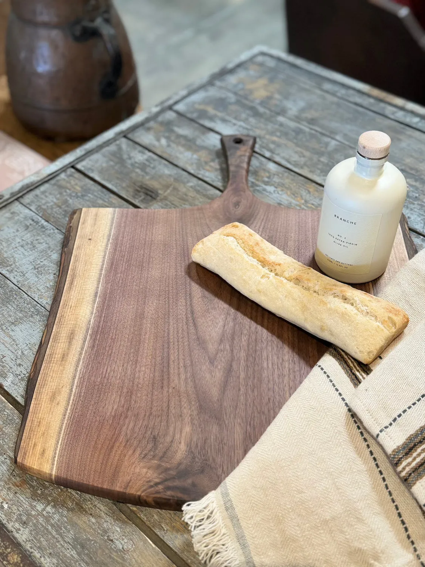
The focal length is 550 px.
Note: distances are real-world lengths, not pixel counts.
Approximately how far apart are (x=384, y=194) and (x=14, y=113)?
1506 mm

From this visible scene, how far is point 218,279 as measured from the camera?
75 centimetres

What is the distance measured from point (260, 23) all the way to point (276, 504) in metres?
2.83

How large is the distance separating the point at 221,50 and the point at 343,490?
253cm

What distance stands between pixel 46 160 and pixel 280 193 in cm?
96

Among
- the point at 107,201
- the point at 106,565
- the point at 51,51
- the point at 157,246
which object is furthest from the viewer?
the point at 51,51

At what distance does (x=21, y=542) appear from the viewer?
0.55 m

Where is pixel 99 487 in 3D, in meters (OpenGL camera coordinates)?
(-0.11, -0.21, -0.55)

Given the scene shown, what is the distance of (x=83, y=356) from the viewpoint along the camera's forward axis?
2.17 feet

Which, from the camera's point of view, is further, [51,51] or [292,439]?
[51,51]

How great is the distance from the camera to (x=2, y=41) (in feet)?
7.86

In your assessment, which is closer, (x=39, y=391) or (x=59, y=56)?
(x=39, y=391)

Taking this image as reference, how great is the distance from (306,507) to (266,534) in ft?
0.15

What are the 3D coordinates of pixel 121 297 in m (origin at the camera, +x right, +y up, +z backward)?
(-0.12, -0.02, -0.73)

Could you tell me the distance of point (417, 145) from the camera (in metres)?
1.02

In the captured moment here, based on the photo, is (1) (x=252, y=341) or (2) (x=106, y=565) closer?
(2) (x=106, y=565)

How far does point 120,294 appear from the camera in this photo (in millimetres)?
730

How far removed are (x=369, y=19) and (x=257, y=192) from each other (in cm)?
98

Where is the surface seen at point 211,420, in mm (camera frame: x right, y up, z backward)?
(-1, -149, -596)

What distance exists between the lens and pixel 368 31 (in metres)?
1.64

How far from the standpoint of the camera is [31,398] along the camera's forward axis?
0.63 metres

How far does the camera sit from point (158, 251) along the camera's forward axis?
79 cm

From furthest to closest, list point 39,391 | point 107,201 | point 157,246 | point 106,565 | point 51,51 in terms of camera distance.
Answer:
point 51,51 → point 107,201 → point 157,246 → point 39,391 → point 106,565
